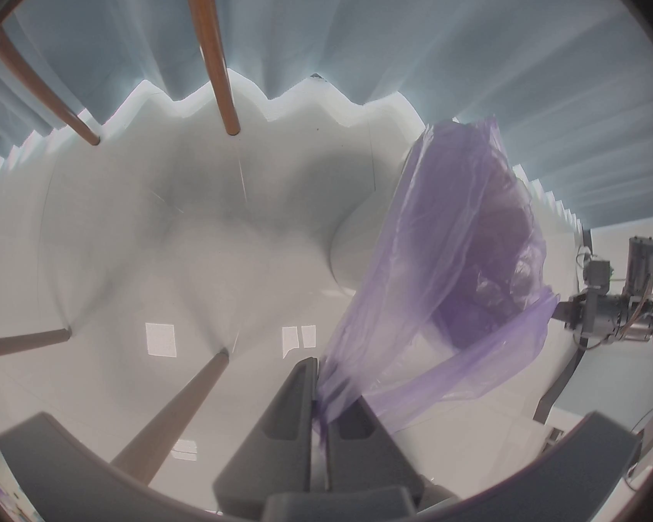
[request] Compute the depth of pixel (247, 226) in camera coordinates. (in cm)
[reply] 34.8 cm
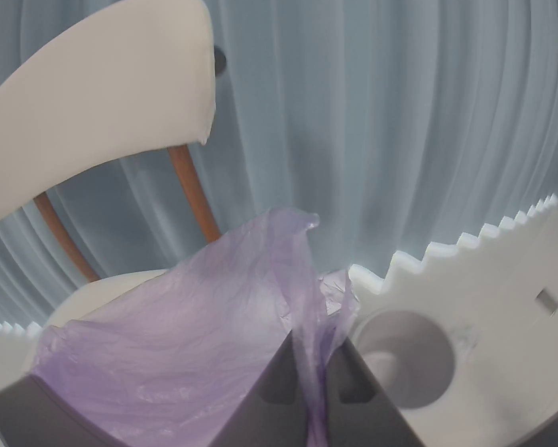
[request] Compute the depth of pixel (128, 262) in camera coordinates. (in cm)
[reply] 49.4 cm
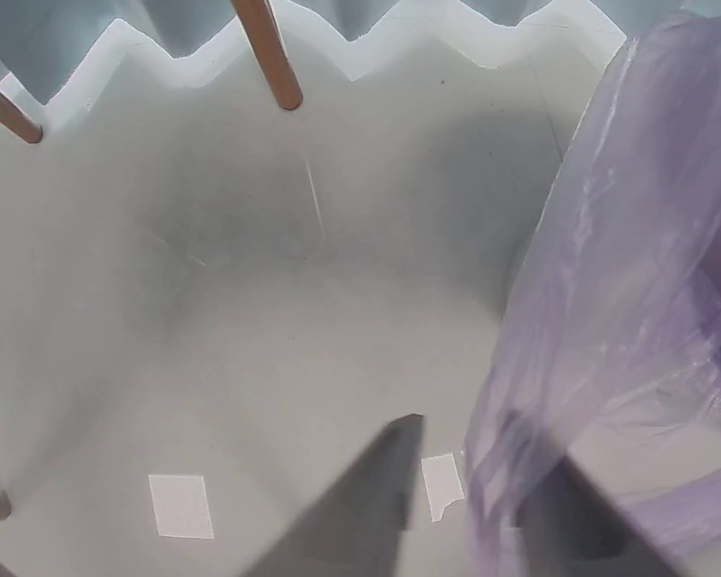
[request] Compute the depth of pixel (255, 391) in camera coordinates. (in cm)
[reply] 36.0 cm
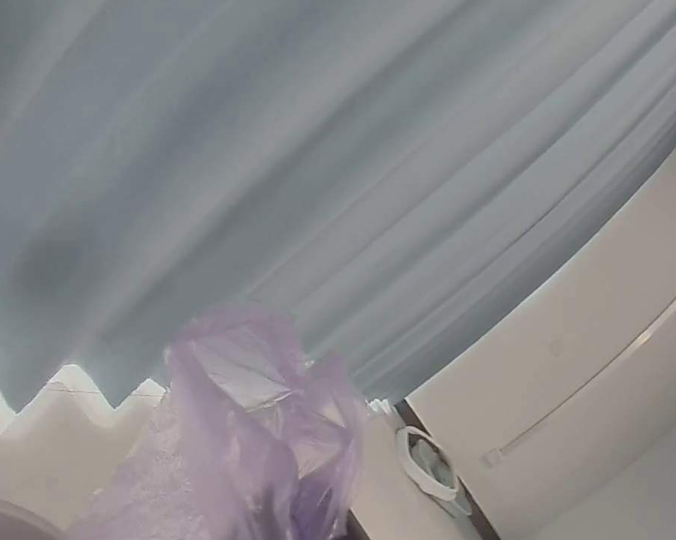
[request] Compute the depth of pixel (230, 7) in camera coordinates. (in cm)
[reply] 34.6 cm
